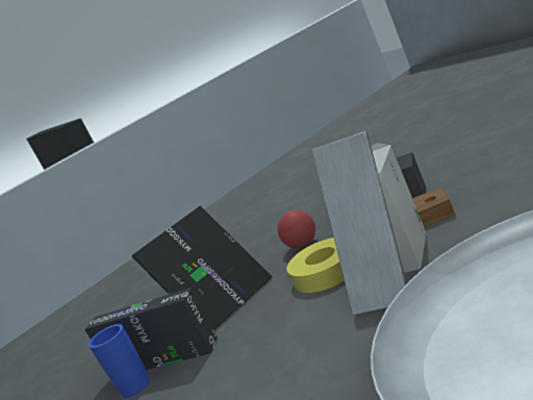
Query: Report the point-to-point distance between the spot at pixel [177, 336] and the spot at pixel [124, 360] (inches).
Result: 2.0
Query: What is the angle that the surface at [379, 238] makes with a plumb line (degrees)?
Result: 29
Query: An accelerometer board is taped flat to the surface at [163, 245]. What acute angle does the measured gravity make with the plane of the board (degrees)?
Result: 34
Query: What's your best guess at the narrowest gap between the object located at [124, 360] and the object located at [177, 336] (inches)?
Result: 0.3
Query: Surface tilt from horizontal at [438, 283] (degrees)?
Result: 39
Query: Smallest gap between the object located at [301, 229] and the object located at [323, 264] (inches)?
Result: 1.4
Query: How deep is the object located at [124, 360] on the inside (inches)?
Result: 2.1
